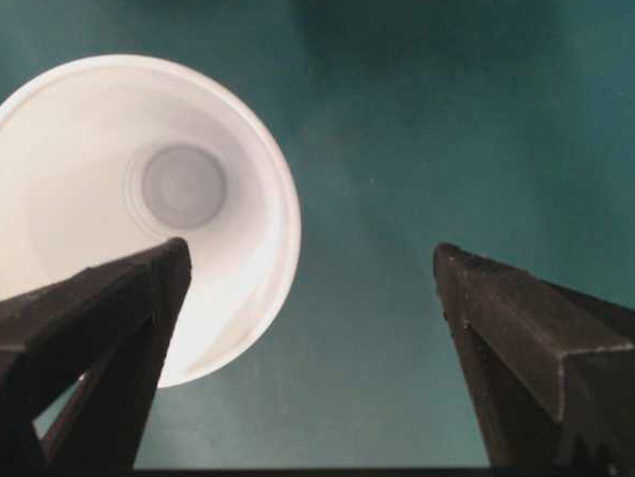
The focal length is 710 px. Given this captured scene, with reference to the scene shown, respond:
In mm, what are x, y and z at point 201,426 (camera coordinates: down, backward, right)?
(69, -259, -43)

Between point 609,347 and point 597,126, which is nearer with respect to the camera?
point 609,347

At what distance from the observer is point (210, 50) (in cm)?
23.3

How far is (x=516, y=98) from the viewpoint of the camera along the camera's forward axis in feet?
0.786

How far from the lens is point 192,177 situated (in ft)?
0.781

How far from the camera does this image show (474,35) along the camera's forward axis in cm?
23.5

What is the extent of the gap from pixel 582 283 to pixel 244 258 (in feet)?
0.406

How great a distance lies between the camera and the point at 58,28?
9.09 inches

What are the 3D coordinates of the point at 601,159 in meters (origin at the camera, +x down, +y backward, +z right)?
(-0.028, -0.244, 0.099)

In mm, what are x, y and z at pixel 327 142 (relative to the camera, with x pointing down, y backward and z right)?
(-33, -241, 3)

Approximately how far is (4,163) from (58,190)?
0.025m

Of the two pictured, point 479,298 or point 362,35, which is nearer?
point 479,298

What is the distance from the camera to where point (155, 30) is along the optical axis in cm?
23.2

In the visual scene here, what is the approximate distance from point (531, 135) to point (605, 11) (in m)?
0.047

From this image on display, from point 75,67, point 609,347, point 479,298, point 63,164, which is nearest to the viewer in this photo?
point 609,347

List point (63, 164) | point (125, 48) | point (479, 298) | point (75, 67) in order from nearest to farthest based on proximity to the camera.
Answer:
point (479, 298)
point (75, 67)
point (63, 164)
point (125, 48)

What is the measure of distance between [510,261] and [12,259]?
16.3 centimetres

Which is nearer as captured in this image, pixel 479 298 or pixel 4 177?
pixel 479 298

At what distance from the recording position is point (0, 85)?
234 millimetres

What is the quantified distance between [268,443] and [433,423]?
0.062 metres

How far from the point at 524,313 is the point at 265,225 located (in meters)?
0.112

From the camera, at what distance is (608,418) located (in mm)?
76

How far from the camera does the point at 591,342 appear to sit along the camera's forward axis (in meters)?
0.090
